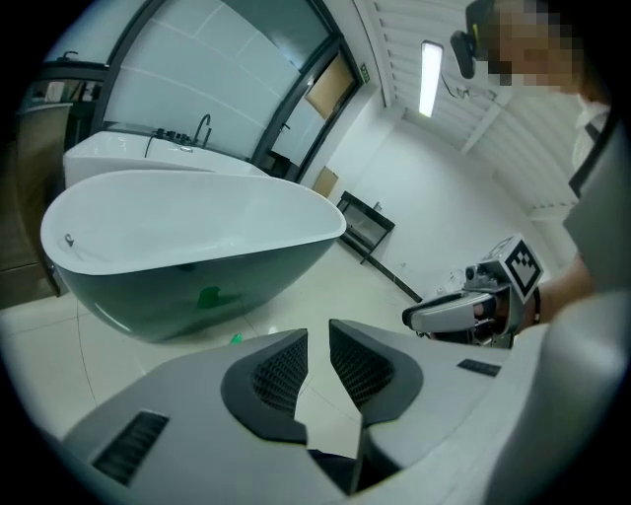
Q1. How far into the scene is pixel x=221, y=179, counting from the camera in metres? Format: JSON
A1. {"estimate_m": 0.64}

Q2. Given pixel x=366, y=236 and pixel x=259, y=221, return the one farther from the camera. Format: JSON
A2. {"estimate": "pixel x=366, y=236"}

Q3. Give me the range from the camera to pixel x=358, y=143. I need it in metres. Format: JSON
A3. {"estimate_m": 2.11}

